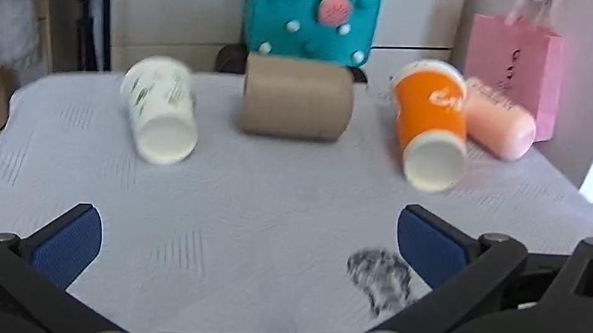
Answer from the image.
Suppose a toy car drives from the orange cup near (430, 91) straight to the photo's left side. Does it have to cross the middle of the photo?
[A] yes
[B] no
A
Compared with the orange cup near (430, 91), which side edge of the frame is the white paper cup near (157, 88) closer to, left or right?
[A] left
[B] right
A
